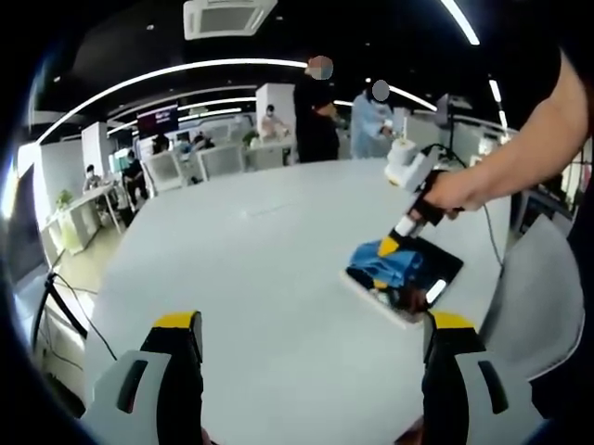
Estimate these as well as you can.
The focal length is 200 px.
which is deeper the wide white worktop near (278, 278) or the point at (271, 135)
Comparing the point at (271, 135) and the wide white worktop near (278, 278), the more distant object is the point at (271, 135).
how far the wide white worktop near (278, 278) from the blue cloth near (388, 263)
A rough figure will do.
The actual distance between the wide white worktop near (278, 278) and the blue cloth near (388, 263) is close to 19 cm.
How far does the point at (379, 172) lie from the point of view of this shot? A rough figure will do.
The estimated depth of the point at (379, 172) from the camera is 106 cm.
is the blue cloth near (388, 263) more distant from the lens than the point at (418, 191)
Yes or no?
yes
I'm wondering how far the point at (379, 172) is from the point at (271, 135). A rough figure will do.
Going straight from the point at (271, 135) to the point at (379, 172) covers 329 cm.
